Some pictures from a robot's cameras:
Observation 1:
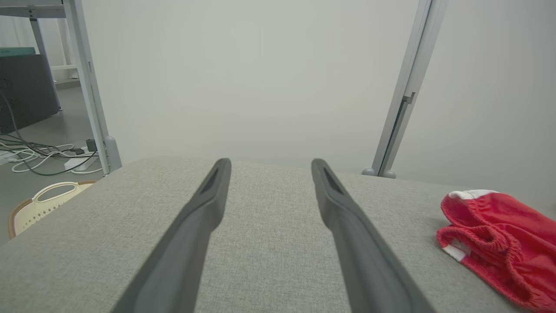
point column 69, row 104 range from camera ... 1.979 m
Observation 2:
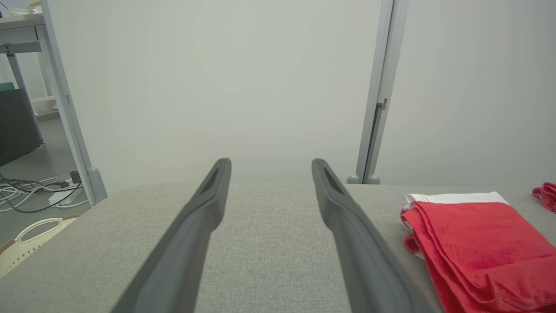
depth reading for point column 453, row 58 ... 0.601 m
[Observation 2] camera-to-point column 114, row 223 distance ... 0.343 m
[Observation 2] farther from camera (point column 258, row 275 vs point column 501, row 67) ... point column 501, row 67
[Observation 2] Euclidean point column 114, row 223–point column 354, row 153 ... 0.668 m
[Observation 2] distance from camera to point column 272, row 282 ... 0.238 m
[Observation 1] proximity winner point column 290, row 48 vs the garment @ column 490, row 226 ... the garment @ column 490, row 226
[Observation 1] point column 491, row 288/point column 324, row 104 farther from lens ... point column 324, row 104
